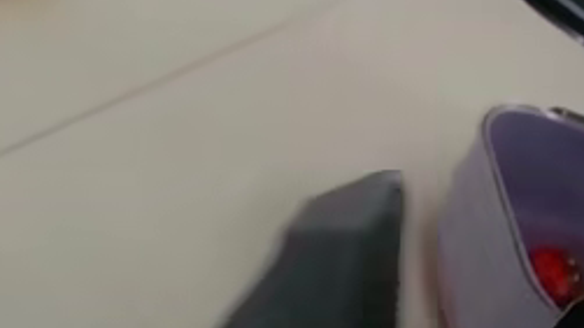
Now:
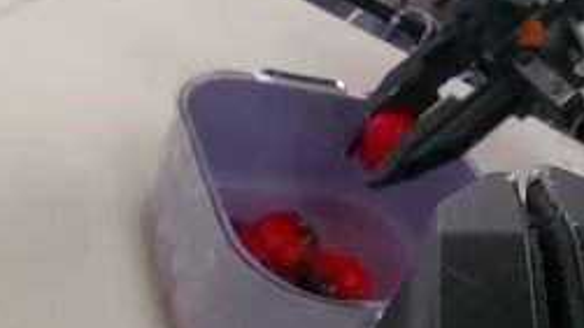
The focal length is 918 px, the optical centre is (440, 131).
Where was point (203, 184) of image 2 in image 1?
[502, 213]
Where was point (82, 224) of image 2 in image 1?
hidden
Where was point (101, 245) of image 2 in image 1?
hidden
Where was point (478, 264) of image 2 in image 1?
on the gripper
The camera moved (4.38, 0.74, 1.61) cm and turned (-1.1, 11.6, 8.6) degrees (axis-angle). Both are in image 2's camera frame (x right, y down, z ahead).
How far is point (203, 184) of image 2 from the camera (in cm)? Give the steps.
Match in image 1: (502, 213)
Lens distortion: small
Corrected for the turn = (502, 213) rotated by (1.1, -11.6, -8.6) degrees = (326, 199)
Parallax in x = 326 − 203 = 123 px
Pixels from centre = 326 − 440 = -114 px
Depth = (focal length × move right − pixels from centre × move ahead) ÷ parallax = (918 × 4.38 − (-114) × 1.61) ÷ 123 = (4020.84 − (-183.54)) ÷ 123 = 4204.38 ÷ 123 = 34.2 cm
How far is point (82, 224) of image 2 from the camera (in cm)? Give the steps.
Match in image 1: hidden, so can't triangulate
Depth by eye ≈ 39.6 cm
